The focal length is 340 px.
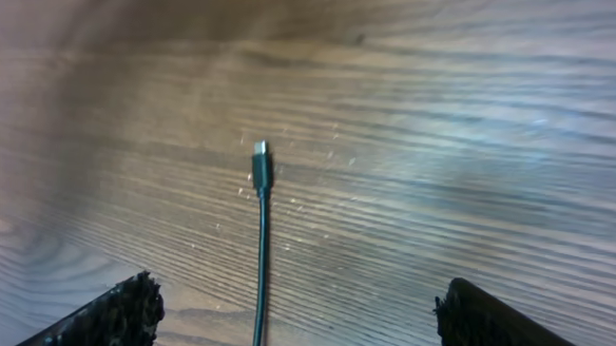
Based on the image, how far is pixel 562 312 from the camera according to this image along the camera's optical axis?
0.144 meters

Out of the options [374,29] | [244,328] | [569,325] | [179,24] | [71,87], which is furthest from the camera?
[71,87]

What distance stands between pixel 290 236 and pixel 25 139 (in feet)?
0.931

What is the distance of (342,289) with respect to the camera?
0.183m

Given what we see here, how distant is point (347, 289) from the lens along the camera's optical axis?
7.15 inches

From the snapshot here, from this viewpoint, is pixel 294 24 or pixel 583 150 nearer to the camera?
pixel 583 150

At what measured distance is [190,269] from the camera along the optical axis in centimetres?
22.4

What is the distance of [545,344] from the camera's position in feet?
0.201

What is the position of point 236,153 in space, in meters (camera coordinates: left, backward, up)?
(0.045, -0.215, 0.012)

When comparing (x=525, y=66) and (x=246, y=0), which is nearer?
(x=525, y=66)

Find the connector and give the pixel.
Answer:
(261,154)

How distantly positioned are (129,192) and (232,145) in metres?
0.097

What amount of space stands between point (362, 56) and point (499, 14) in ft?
0.219

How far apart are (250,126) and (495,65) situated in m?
0.136

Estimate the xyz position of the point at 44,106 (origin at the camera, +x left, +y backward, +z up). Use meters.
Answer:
(0.236, -0.302, 0.060)

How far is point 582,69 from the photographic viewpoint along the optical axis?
14.6cm

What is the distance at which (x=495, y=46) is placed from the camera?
15.9cm

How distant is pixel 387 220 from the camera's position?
0.175 meters
